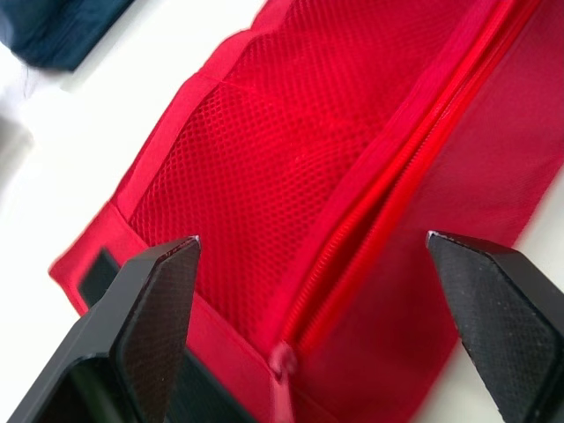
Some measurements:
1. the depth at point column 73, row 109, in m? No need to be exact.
It's 0.25 m away.
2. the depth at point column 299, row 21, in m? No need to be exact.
It's 0.16 m away.
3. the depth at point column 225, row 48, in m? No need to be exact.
It's 0.18 m away.
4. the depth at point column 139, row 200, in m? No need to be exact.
It's 0.16 m away.
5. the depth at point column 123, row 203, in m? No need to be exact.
It's 0.16 m away.
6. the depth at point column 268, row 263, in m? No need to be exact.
It's 0.12 m away.
